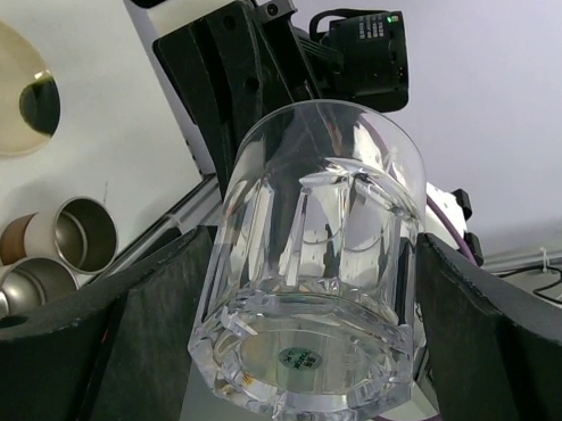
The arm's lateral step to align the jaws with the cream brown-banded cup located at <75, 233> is 27cm left.
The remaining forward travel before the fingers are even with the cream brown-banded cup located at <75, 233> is 18cm.
